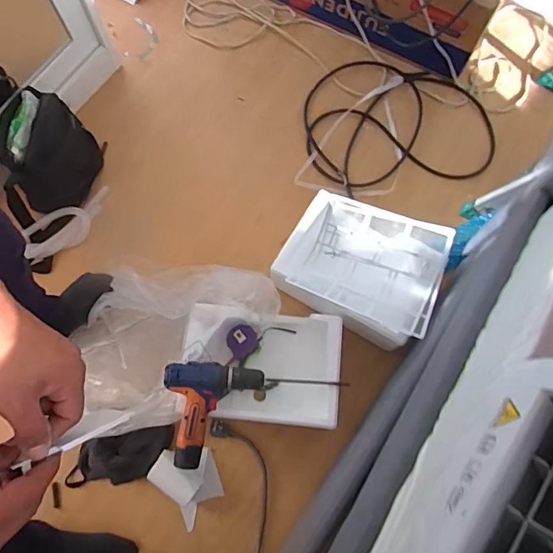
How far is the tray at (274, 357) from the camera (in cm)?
99.4
